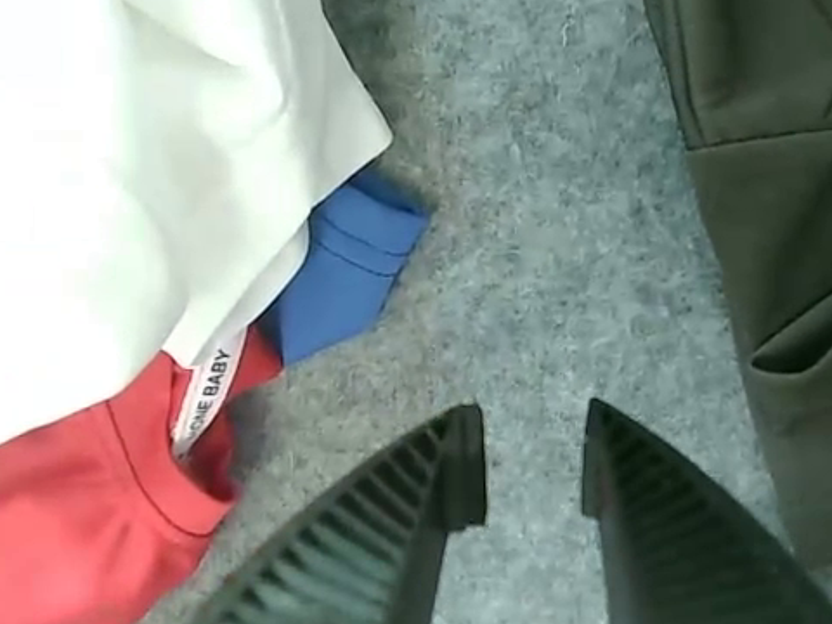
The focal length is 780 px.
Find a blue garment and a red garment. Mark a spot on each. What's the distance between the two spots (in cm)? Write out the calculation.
Blue garment: at (351, 273), depth ≈ 19.6 cm
Red garment: at (66, 557), depth ≈ 19.8 cm
Gap in the image plane ≈ 10.1 cm
Depth gap = 19.8 − 19.6 = 0.2 cm
Total distance = √(gap in the image plane² + depth gap²) = √(10.1² + 0.2²) = 10.1 cm
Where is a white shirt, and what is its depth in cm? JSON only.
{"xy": [118, 106], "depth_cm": 13.7}
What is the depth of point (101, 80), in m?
0.14
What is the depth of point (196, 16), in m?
0.14
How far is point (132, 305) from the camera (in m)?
0.14
